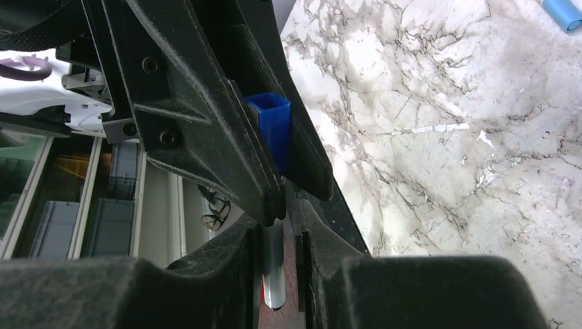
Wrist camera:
- range to the spot at pixel (119, 65): 11.6 cm
- depth at the spot at pixel (94, 254): 181.3 cm
- the spot at pixel (455, 252) depth estimate: 26.3 cm
- camera-to-spot at pixel (460, 250) distance: 26.1 cm
- the spot at pixel (34, 230) compared to the spot at pixel (503, 72), nearer: the spot at pixel (503, 72)
